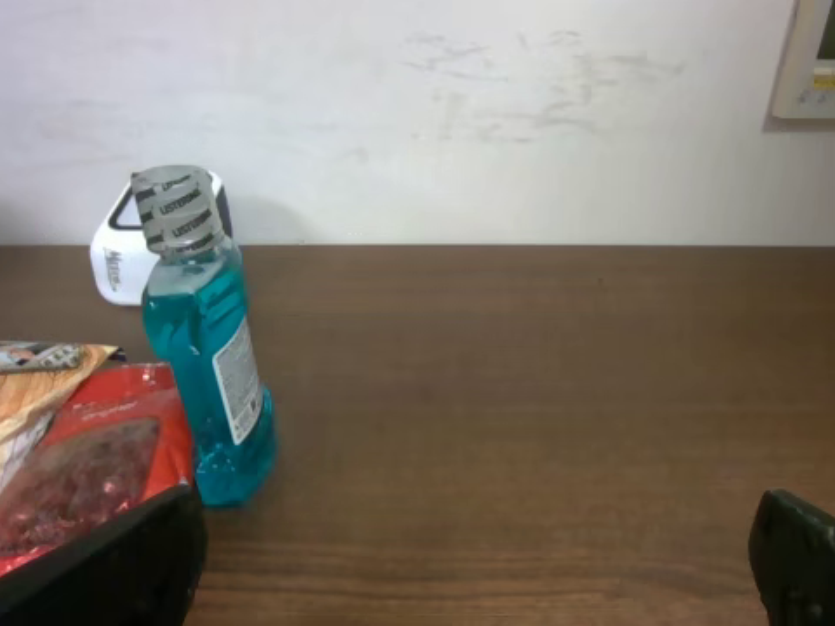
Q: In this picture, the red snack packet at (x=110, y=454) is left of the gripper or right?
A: left
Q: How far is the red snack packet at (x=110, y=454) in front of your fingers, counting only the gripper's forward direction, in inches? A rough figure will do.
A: 6
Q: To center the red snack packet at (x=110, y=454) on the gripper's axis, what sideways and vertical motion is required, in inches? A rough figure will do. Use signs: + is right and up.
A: -7, -5
